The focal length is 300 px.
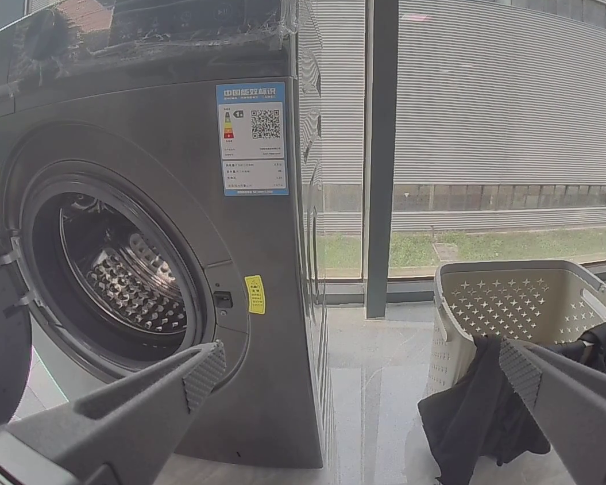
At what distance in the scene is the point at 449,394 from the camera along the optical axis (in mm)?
461

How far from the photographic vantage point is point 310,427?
1.595ft

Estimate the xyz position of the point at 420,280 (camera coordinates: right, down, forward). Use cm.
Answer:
(44.1, 15.5, 108.7)

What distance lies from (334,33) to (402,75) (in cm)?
24.9

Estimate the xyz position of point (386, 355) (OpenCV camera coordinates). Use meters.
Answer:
(0.241, 0.347, 0.858)

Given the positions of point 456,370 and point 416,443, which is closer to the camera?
point 456,370

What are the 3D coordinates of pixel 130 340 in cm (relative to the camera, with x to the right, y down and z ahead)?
(-32.1, 18.6, 52.1)

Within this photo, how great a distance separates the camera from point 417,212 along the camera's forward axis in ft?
3.23

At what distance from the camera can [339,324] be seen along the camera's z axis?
1.01m

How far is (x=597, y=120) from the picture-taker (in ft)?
2.38

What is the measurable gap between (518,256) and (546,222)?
0.591 feet

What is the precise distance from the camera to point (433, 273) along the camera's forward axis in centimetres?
108.6

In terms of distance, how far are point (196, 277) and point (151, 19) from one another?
29.3 centimetres

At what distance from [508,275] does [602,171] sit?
2.676 feet

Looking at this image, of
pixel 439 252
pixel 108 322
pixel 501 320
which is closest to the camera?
pixel 108 322

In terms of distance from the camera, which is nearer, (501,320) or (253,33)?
(253,33)

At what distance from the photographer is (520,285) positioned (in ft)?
2.00

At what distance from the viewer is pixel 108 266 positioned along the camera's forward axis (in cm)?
54.9

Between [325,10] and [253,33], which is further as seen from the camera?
[325,10]

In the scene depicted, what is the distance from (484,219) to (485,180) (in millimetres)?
153

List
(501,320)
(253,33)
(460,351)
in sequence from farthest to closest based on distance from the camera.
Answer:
(501,320), (460,351), (253,33)

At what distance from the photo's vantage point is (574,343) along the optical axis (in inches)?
15.12

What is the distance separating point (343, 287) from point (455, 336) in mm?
654
